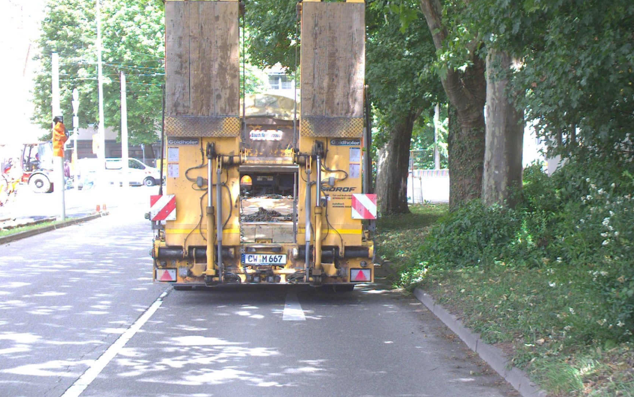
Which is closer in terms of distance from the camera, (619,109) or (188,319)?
(619,109)

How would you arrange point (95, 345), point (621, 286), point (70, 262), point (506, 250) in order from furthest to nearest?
point (70, 262)
point (506, 250)
point (95, 345)
point (621, 286)

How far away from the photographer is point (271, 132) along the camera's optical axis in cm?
2505

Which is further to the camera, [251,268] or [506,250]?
[506,250]

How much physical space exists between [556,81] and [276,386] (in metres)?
3.18

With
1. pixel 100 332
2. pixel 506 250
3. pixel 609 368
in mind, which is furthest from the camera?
pixel 506 250

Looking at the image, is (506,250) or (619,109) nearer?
(619,109)

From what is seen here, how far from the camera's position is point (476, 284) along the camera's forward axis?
48.2 feet

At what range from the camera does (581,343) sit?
357 inches

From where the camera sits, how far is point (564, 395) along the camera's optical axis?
25.0ft

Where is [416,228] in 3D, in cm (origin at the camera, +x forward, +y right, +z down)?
(2726, 213, 63)

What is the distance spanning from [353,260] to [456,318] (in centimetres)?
174

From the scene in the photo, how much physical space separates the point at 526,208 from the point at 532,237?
690 millimetres

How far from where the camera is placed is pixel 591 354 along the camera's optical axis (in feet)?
29.3

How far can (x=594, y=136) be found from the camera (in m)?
9.79

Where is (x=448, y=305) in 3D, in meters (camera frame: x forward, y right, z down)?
(13.53, 1.40, 1.12)

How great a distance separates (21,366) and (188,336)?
92.7 inches

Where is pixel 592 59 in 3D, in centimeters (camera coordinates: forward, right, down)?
(906, 196, -98)

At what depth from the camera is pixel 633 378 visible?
736cm

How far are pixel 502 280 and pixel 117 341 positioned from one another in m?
5.15

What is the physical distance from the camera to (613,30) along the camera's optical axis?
8926 mm

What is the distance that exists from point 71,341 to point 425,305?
15.5 feet

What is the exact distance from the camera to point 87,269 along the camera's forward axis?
1942cm
